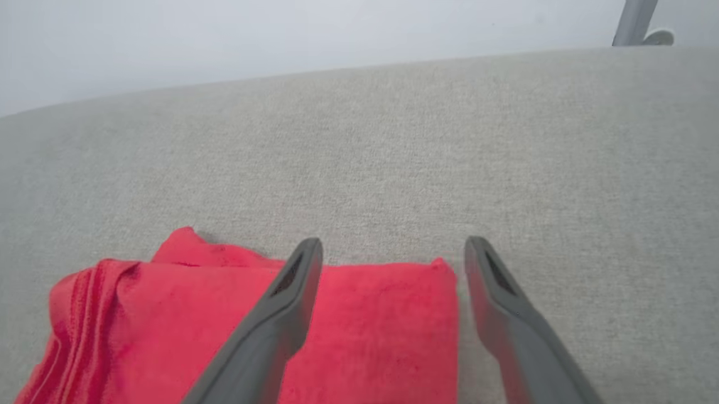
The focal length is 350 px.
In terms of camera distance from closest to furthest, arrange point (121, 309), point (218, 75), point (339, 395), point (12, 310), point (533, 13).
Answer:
point (339, 395)
point (121, 309)
point (12, 310)
point (533, 13)
point (218, 75)

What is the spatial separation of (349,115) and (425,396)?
0.24m

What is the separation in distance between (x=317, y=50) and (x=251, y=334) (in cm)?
55.6

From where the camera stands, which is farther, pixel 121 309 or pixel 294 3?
pixel 294 3

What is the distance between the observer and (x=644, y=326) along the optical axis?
0.555 ft

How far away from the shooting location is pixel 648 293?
177 millimetres

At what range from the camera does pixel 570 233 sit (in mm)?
206

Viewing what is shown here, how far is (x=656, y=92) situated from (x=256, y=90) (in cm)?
38.5

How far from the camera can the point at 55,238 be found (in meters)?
0.31

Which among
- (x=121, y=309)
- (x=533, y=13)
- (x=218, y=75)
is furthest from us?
(x=218, y=75)

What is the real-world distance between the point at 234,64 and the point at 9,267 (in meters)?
0.42

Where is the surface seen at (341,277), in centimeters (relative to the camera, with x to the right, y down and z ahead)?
(-0.9, 3.9, 18.4)

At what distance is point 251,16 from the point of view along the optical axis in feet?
1.73

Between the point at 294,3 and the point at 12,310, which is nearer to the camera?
the point at 12,310

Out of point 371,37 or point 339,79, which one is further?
point 371,37

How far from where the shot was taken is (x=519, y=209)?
223 millimetres

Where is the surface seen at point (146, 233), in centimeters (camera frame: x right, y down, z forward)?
(-16.6, 2.5, 28.5)

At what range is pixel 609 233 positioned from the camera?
20.1cm

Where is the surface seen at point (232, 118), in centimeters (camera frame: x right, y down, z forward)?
(-12.7, -8.4, 35.9)

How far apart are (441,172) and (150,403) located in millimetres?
215

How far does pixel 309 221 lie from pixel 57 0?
626 millimetres

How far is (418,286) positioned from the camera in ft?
0.56

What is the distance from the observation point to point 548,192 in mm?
227
